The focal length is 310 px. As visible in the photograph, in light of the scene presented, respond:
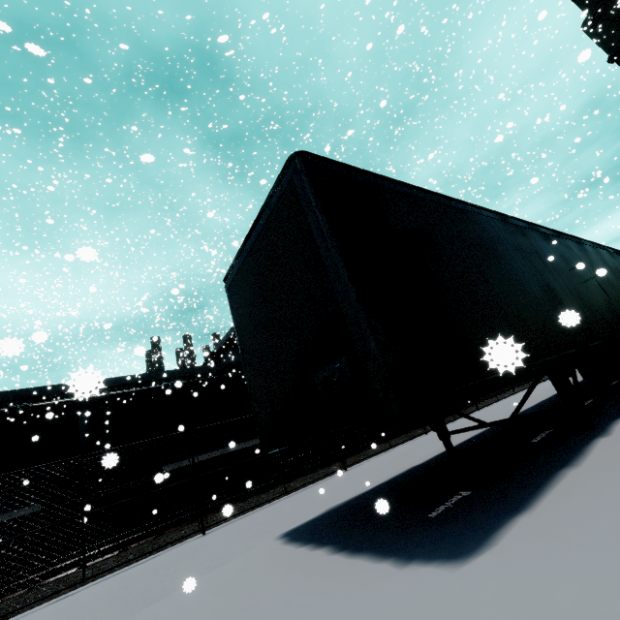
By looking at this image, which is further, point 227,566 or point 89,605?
point 89,605

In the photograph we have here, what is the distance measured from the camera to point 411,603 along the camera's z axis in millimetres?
1715

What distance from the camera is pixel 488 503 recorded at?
271 cm

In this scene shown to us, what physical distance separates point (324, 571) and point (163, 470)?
35.3ft

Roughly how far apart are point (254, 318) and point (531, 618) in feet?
11.7

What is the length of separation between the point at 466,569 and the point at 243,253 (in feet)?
12.9

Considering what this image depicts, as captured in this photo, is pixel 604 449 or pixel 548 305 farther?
pixel 548 305

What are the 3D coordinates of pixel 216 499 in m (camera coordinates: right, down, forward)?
(-2.98, 6.04, 9.89)

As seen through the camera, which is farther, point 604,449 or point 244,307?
point 244,307

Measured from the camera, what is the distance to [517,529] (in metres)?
2.10

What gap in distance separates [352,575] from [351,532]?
97cm

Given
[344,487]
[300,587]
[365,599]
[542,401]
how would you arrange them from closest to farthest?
[365,599]
[300,587]
[344,487]
[542,401]

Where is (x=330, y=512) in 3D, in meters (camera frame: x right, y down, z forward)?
(0.28, 2.74, 4.18)

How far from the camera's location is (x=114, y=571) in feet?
18.8

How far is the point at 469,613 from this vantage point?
147cm

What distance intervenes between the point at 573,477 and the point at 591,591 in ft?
5.52

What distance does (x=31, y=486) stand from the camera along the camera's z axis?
367 inches

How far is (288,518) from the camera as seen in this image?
22.4ft

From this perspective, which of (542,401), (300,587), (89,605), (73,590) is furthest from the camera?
(542,401)

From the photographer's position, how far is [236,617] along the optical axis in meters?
2.21

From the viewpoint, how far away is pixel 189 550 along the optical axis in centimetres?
552

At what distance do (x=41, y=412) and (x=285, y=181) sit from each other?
28.7 meters

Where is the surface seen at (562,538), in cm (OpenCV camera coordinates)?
(149, 135, 183)
